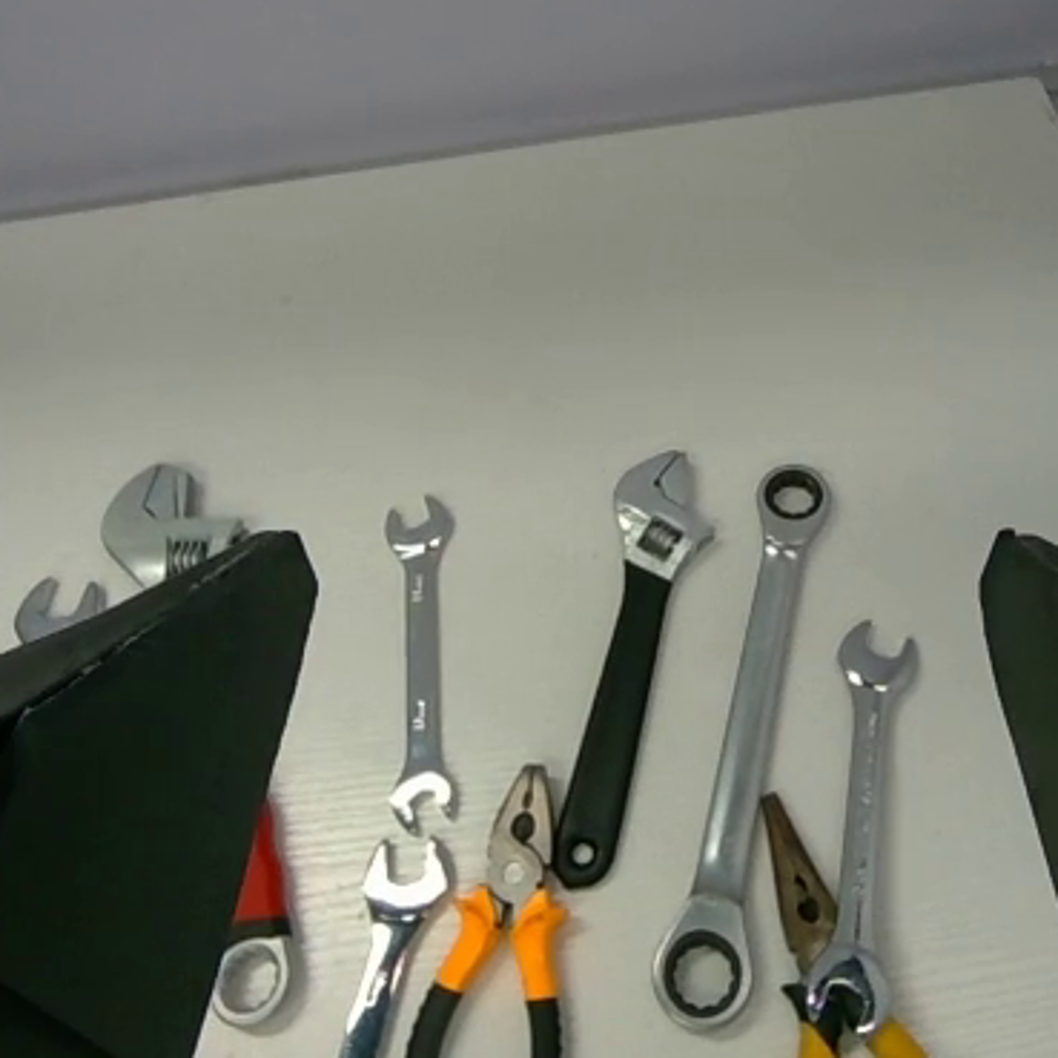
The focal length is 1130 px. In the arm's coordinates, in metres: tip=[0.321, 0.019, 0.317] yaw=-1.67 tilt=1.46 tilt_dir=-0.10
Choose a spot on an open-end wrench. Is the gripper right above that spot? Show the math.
Open-end wrench: at (414, 546)
Going straight down, the gripper lands at: (720, 949)
Error right in the image ≈ -0.130 m
Error up in the image ≈ 0.169 m
Image right, in the arm's axes = (cos(yaw), sin(yaw)) = (cos(-1.67), sin(-1.67)) = (-0.099, -0.995)
Image up, in the arm's axes = (-sin(yaw), cos(yaw)) = (0.995, -0.099)
Move = error right × image right + error up × image up = -0.130 × (-0.099, -0.995) + 0.169 × (0.995, -0.099) = (0.181, 0.113) m
New position = tip + move = (0.321, 0.019) + (0.181, 0.113) = (0.502, 0.132) m
Length of the move = √(0.181² + 0.113²) = 0.213 m
Lined up (within 0.02 m)? 0.213 ≥ 0.02, so no
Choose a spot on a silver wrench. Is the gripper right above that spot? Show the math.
Silver wrench: at (792, 497)
Going straight down, the gripper lands at: (720, 949)
Error right in the image ≈ 0.040 m
Error up in the image ≈ 0.187 m
Image right, in the arm's axes = (cos(yaw), sin(yaw)) = (cos(-1.67), sin(-1.67)) = (-0.099, -0.995)
Image up, in the arm's axes = (-sin(yaw), cos(yaw)) = (0.995, -0.099)
Move = error right × image right + error up × image up = 0.040 × (-0.099, -0.995) + 0.187 × (0.995, -0.099) = (0.182, -0.058) m
New position = tip + move = (0.321, 0.019) + (0.182, -0.058) = (0.503, -0.039) m
Length of the move = √(0.182² + (-0.058)²) = 0.191 m
Lined up (within 0.02 m)? 0.191 ≥ 0.02, so no
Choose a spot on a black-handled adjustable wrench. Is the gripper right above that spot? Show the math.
Black-handled adjustable wrench: at (663, 534)
Going straight down, the gripper lands at: (720, 949)
Error right in the image ≈ -0.018 m
Error up in the image ≈ 0.166 m
Image right, in the arm's axes = (cos(yaw), sin(yaw)) = (cos(-1.67), sin(-1.67)) = (-0.099, -0.995)
Image up, in the arm's axes = (-sin(yaw), cos(yaw)) = (0.995, -0.099)
Move = error right × image right + error up × image up = -0.018 × (-0.099, -0.995) + 0.166 × (0.995, -0.099) = (0.167, 0.001) m
New position = tip + move = (0.321, 0.019) + (0.167, 0.001) = (0.488, 0.020) m
Length of the move = √(0.167² + 0.001²) = 0.167 m
Lined up (within 0.02 m)? 0.167 ≥ 0.02, so no
